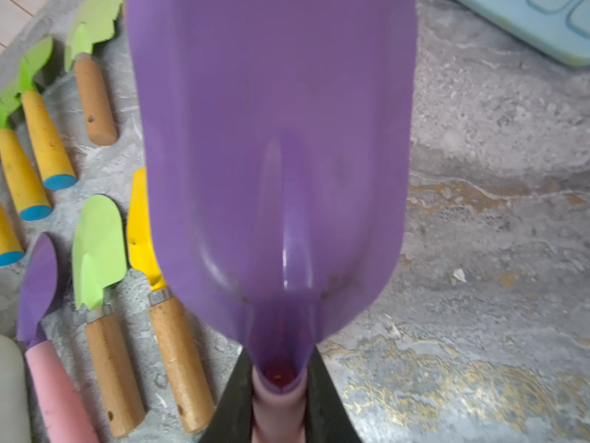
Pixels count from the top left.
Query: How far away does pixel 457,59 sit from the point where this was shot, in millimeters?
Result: ~153 mm
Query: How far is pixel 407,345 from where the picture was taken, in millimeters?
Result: ~145 mm
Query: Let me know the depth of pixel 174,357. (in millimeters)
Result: ~166 mm
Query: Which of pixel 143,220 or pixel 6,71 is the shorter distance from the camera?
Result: Pixel 143,220
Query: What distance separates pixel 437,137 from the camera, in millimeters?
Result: ~152 mm
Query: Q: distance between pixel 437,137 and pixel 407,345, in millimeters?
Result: ~115 mm
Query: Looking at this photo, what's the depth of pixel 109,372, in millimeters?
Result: ~184 mm
